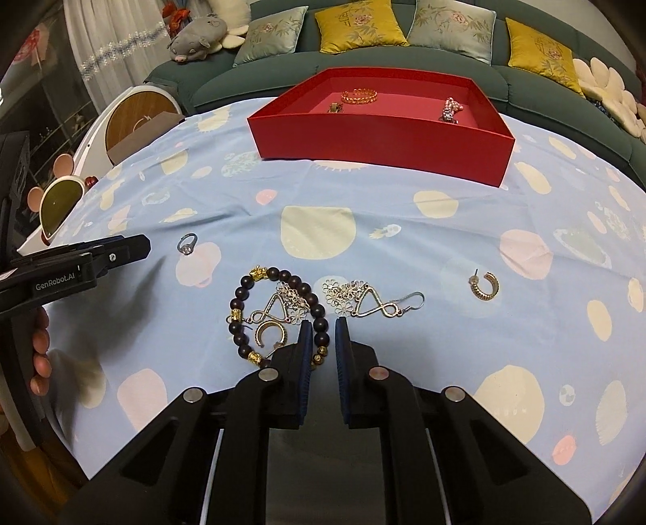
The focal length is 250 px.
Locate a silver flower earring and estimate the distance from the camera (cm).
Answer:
(282, 302), 13.9 cm

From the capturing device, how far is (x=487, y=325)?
109mm

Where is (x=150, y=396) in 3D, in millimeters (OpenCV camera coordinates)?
(-108, 85, 111)

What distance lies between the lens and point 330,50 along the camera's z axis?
0.840 metres

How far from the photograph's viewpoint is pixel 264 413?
6.1 centimetres

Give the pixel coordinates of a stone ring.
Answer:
(187, 244)

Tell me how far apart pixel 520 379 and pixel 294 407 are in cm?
11.3

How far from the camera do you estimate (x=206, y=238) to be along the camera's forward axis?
0.184 meters

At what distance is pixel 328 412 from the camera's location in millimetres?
101

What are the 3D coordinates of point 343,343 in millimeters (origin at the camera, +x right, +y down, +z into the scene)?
(8, 33, 98)

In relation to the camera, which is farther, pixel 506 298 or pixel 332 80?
pixel 332 80

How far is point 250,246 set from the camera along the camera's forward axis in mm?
170

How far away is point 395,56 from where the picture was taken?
2.143 feet

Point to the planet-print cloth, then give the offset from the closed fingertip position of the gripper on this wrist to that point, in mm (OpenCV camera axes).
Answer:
(363,250), offset (24, -44, 22)

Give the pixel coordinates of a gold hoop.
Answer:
(270, 333)

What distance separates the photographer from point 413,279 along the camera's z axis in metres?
0.134

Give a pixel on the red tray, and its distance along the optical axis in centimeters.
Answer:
[379,137], 18.0 centimeters

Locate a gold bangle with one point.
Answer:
(359,96)

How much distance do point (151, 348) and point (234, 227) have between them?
111mm

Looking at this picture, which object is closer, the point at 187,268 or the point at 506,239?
the point at 506,239

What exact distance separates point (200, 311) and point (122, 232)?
0.497ft

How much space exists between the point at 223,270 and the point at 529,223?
0.230m

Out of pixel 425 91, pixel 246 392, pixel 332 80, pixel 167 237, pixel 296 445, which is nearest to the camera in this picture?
pixel 246 392
